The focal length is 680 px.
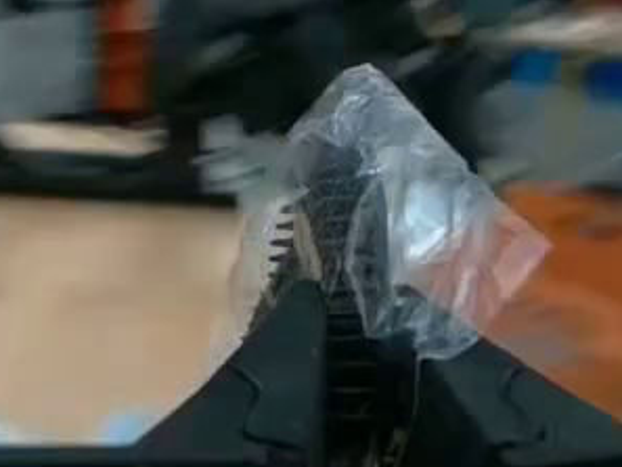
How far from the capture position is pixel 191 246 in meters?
0.557

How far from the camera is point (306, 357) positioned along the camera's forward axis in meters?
0.078

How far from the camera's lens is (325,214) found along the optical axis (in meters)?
0.109

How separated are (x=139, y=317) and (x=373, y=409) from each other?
0.393 m

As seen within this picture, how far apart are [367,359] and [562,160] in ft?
10.821

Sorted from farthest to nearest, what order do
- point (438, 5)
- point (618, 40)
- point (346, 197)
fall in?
1. point (618, 40)
2. point (438, 5)
3. point (346, 197)

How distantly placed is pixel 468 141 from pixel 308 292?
8.84 inches

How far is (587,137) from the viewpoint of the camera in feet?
11.343

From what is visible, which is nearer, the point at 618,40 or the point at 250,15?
the point at 250,15

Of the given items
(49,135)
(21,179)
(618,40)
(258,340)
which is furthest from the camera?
(618,40)

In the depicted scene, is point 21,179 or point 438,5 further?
point 21,179

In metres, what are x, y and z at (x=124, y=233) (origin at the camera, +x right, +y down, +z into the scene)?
(-0.156, 0.000, 0.560)

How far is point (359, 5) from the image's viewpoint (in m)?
0.301

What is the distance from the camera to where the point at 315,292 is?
101 millimetres

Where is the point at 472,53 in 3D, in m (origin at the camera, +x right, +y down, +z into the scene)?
(0.077, -0.086, 0.322)

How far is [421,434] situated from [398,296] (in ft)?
0.062

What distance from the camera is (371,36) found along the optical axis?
12.06 inches

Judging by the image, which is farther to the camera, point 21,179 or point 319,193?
point 21,179

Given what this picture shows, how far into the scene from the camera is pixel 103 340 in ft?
1.432

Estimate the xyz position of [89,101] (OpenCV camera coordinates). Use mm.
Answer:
(-879, -522, 2614)

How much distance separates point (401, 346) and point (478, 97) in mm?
264

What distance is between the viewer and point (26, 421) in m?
0.367

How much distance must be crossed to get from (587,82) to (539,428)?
175.64 inches
